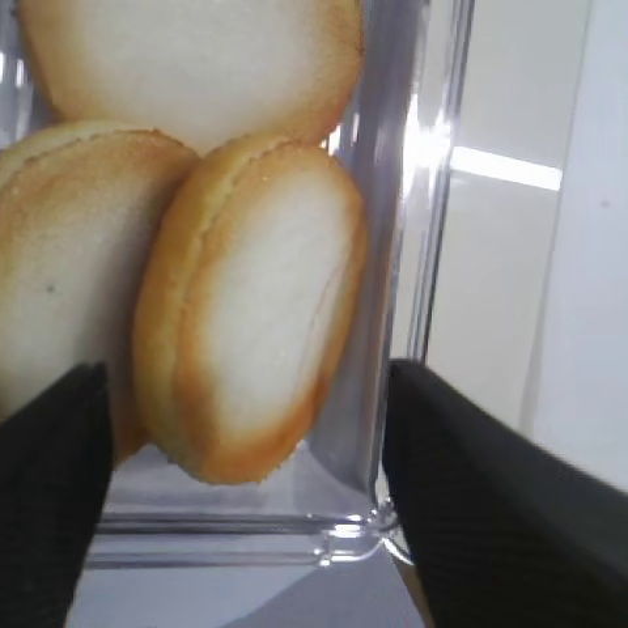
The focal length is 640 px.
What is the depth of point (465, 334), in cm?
24.4
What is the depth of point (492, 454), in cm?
8.2
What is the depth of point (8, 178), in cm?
13.7
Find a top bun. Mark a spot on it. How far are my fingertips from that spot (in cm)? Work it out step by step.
Where the fingertips would meet: pixel (247, 432), depth ~ 12.1 cm
Top bun: pixel (209, 72), depth ~ 18.0 cm
Forward = object depth - fingertip depth = 18.0 - 12.1 = 5.9 cm
Right of the fingertips ~ -1.0 cm
Down from the fingertips ~ -8.7 cm
Total distance = sqrt(forward**2 + right**2 + down**2) = sqrt(5.9**2 + (-1.0)**2 + (-8.7)**2) = 10.6 cm
